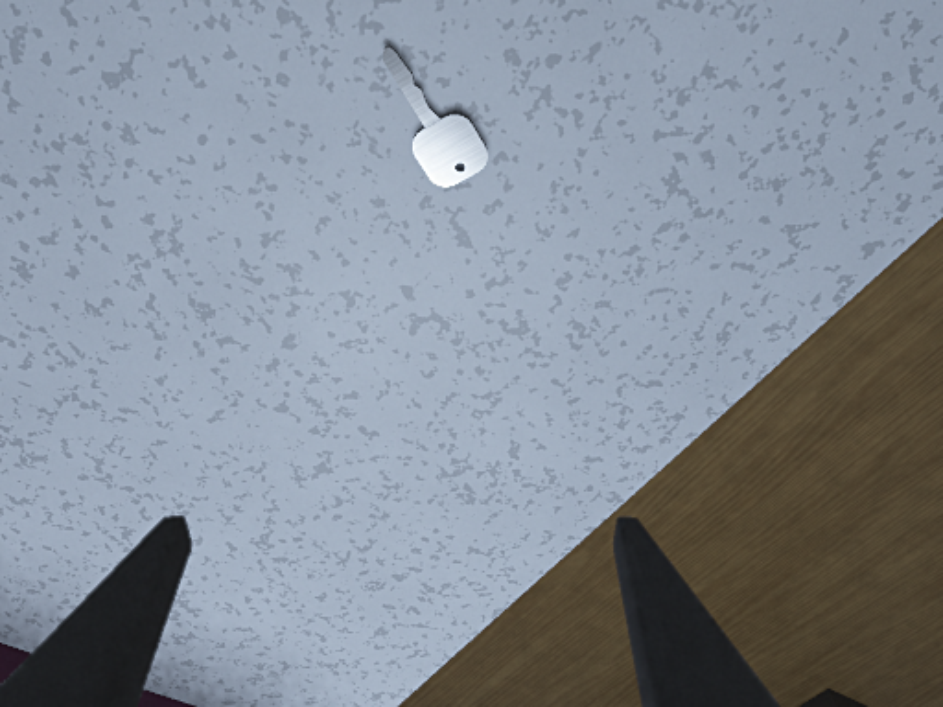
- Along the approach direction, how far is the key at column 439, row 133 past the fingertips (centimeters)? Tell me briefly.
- 21.4 centimeters from the fingertips.
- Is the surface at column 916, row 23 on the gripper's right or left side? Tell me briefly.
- Hmm, right.
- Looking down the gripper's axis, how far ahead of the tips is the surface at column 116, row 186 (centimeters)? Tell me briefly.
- 21.8 centimeters more.
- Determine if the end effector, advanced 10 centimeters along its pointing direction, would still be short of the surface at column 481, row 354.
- yes
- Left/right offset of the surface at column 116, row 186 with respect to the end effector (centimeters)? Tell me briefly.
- Maybe 13.0 centimeters left.
